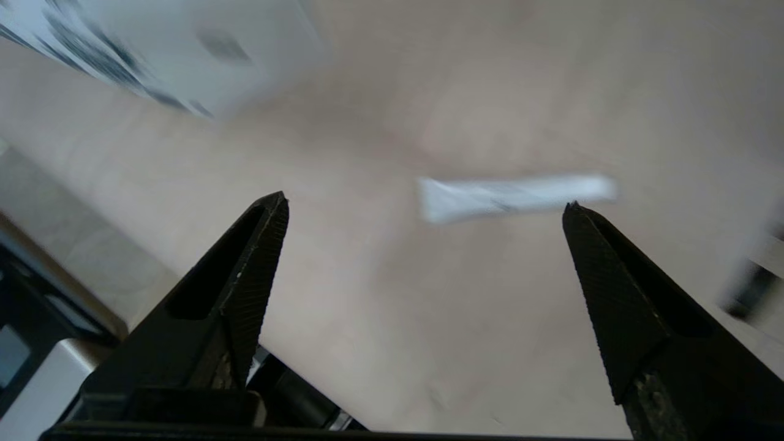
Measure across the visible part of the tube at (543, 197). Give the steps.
Actual size ≈ 7.8 cm
Endpoints: (420, 201), (615, 196)
Size in pixels = √((615 - 420)² + (201 - 196)²) = 195 px
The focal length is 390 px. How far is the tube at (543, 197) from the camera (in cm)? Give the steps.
Distance from the camera = focal length · actual size / size in pixels = 390 · 7.8 / 195 = 15.6 cm
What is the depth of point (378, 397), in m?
0.167
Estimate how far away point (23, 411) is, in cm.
40.5
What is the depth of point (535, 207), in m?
0.161
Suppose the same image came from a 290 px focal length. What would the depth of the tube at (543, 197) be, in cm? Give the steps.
Distance from the camera = focal length · actual size / size in pixels = 290 · 7.8 / 195 = 11.6 cm
